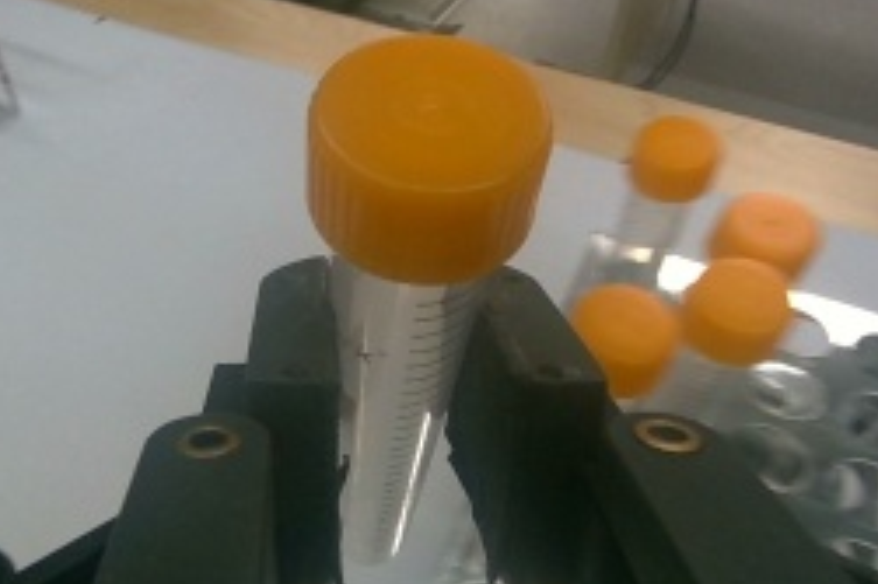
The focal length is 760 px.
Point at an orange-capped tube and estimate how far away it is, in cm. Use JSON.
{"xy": [767, 232], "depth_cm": 16.2}
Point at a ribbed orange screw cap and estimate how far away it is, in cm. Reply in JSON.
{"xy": [676, 148], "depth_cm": 18.2}
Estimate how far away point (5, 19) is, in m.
0.488
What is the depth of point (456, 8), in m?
1.867
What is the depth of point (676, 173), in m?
0.181
